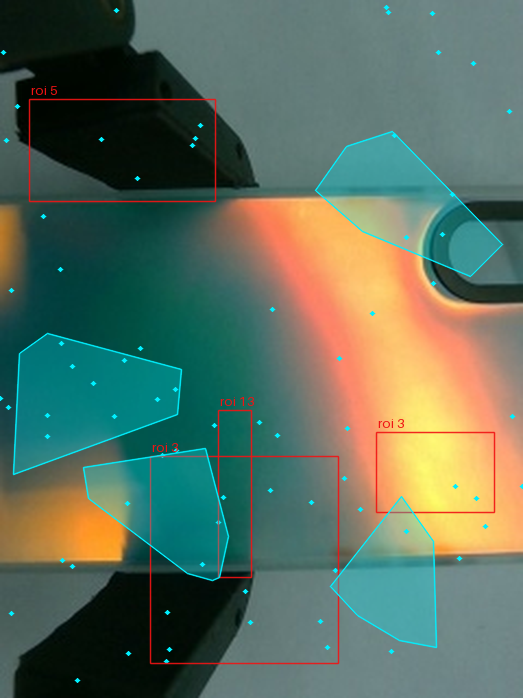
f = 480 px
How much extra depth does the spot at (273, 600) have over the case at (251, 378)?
~3.0 cm.
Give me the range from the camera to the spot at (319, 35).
~10.1 cm.
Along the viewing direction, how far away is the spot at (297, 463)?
~8.0 cm.
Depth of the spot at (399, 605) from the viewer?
~10.9 cm.
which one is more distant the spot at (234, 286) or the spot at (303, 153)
The spot at (303, 153).
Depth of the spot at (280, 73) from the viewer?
~10.1 cm.
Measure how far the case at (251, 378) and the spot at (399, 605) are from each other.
~7.0 cm.
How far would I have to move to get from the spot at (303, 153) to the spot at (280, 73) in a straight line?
~1.8 cm.
